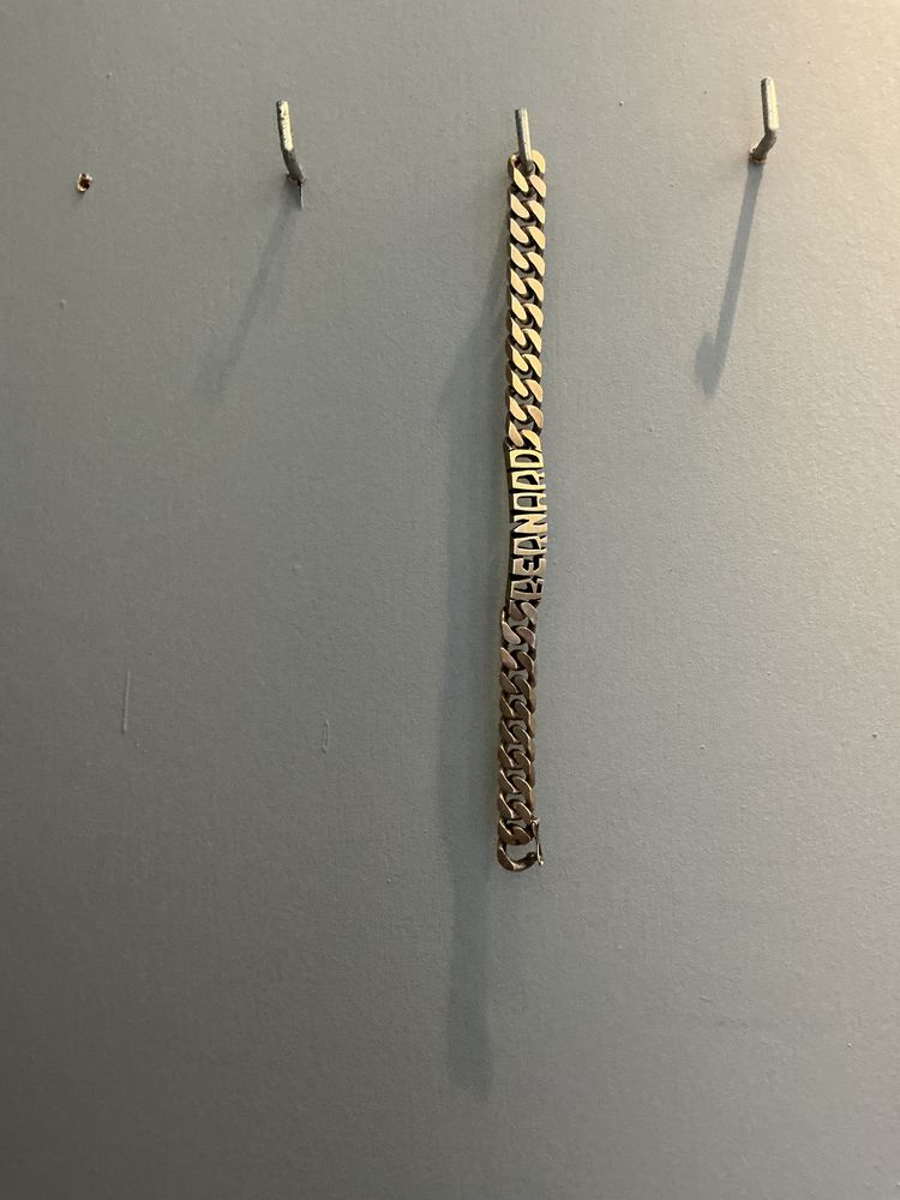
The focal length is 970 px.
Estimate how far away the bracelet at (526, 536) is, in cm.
28.8
